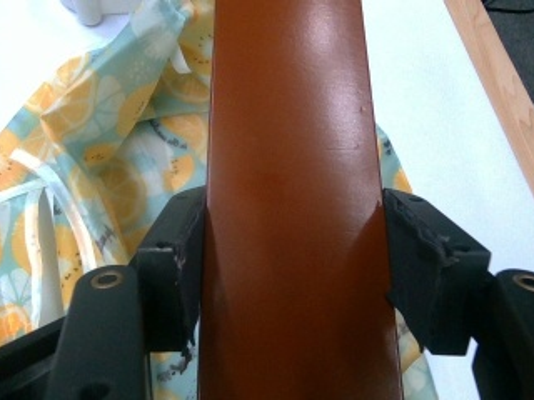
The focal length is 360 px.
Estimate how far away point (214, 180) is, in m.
0.09
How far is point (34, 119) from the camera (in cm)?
22.6
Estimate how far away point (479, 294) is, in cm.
6.6
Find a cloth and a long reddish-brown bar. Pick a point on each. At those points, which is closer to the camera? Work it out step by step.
Cloth: at (97, 150), depth: about 21.4 cm
Long reddish-brown bar: at (299, 334), depth: about 7.7 cm
Comparison: 7.7 < 21.4
Answer: long reddish-brown bar
